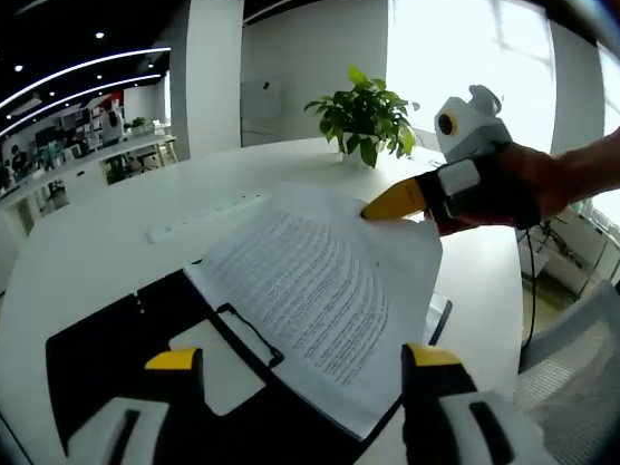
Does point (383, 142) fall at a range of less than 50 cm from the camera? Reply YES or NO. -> NO.
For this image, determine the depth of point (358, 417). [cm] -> Roughly 14.7 cm.
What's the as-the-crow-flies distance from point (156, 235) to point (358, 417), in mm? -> Roughly 428 mm.
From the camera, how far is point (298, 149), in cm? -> Roughly 104.8 cm.
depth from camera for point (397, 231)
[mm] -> Roughly 170 mm.
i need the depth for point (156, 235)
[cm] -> Roughly 37.6 cm.
